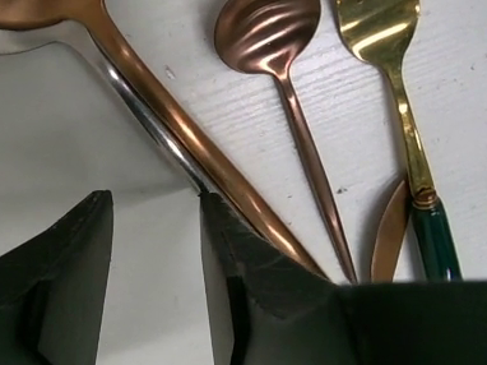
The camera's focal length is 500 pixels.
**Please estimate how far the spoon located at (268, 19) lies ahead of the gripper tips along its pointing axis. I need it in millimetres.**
23 millimetres.

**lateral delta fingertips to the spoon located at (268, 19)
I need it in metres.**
Right: 0.030 metres.

